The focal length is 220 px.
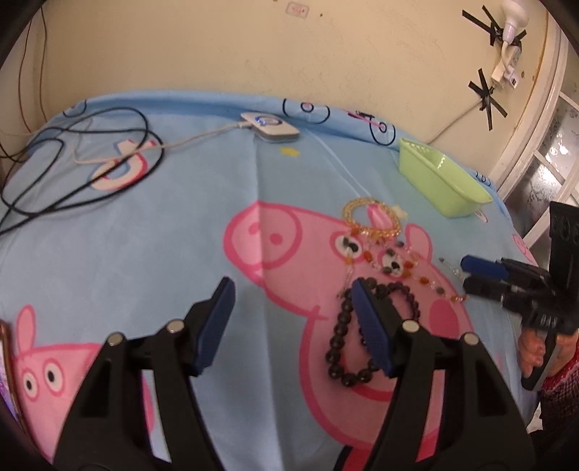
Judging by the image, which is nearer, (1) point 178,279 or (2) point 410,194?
(1) point 178,279

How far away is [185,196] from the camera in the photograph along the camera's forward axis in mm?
176

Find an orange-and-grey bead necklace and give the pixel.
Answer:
(408,268)

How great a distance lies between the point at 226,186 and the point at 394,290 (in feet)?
0.56

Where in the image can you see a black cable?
(72, 163)

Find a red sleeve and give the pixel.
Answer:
(565, 376)

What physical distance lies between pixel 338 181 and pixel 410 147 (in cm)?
15.6

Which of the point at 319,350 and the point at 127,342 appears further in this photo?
the point at 319,350

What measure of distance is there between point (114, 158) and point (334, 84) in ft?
1.18

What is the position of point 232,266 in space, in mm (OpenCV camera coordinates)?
(-40, 24, 144)

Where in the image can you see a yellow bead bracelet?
(352, 208)

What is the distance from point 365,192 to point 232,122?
0.700 ft

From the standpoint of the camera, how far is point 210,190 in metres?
0.19

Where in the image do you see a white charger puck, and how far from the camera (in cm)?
[270,127], 29.2 cm

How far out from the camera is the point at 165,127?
9.95 inches

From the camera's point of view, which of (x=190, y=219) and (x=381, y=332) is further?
(x=190, y=219)

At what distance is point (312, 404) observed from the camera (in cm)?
9.5

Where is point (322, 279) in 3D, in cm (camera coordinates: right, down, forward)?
(2.2, 3.5, 15.6)

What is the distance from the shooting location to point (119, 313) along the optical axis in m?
0.10

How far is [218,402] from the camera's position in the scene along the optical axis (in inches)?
3.29

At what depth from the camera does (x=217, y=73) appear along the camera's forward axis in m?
0.29

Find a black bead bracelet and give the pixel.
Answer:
(338,333)

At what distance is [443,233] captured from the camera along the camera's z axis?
24.6cm
